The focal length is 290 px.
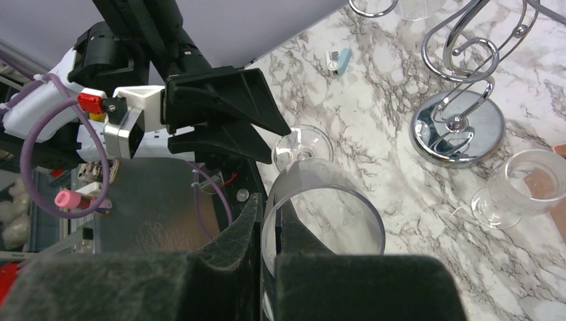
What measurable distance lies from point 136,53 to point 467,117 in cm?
51.2

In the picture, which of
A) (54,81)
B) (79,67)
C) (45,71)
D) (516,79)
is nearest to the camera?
(79,67)

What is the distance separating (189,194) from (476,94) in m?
0.626

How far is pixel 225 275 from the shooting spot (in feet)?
0.144

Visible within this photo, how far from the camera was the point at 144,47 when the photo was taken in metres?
0.321

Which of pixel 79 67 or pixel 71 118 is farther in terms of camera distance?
pixel 71 118

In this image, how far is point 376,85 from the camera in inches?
23.73

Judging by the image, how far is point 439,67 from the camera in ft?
1.851

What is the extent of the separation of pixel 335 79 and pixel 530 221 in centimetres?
43.2

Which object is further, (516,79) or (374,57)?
(374,57)

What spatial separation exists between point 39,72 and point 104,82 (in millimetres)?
439

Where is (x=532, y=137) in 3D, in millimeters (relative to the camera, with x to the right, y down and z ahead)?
(404, -40, 466)

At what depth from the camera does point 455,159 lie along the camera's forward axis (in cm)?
48.2

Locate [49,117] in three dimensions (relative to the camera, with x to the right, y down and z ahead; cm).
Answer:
(-31.1, -5.9, 37.8)

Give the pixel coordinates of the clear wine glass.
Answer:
(327,201)

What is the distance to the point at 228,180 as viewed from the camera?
656 millimetres

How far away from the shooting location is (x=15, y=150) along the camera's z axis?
1.382 ft

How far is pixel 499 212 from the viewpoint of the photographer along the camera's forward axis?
1.473ft
